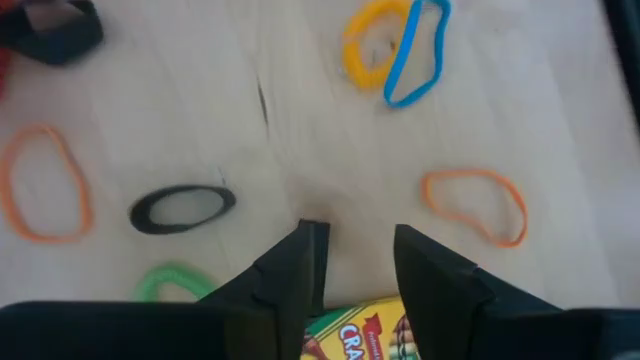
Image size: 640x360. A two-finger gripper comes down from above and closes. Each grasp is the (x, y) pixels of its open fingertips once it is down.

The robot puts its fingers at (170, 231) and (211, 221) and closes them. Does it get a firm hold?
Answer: No

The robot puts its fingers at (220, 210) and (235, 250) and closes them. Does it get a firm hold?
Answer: No

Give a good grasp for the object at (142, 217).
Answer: [[168, 272], [169, 157]]

